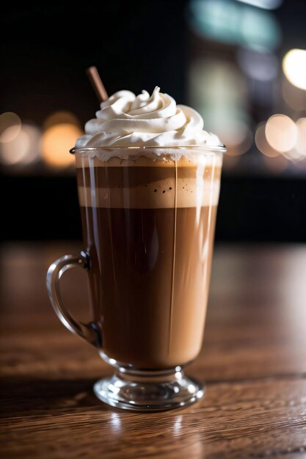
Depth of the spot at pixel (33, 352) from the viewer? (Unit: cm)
approx. 52.0 centimetres
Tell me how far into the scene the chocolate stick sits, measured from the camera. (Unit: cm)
approx. 50.5 centimetres
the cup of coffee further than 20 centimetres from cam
yes
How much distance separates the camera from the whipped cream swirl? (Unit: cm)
approx. 43.7 centimetres
